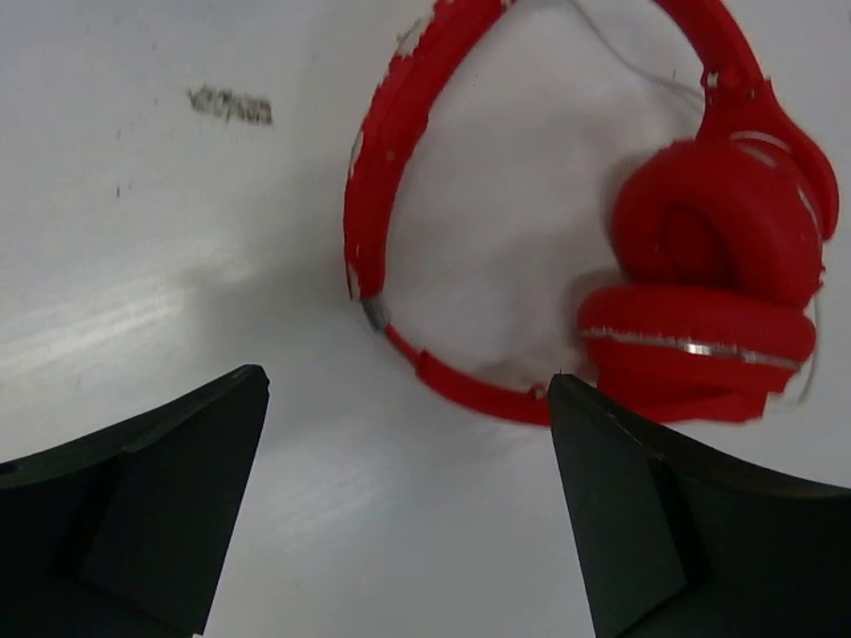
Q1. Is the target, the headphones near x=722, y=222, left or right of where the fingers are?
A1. Measured against the claw, the headphones near x=722, y=222 lies right.

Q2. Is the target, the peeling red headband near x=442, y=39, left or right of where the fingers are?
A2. Measured against the claw, the peeling red headband near x=442, y=39 lies right.

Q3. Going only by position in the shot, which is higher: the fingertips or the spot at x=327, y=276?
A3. The spot at x=327, y=276 is higher in the shot.

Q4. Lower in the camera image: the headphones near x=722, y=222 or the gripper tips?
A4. In the camera image, the gripper tips appear lower than the headphones near x=722, y=222.

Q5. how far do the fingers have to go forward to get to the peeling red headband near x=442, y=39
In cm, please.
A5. Moving straight along its axis, the tool tip reaches the level of the peeling red headband near x=442, y=39 after 10.1 cm.

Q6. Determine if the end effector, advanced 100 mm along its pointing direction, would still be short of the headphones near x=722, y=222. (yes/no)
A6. no

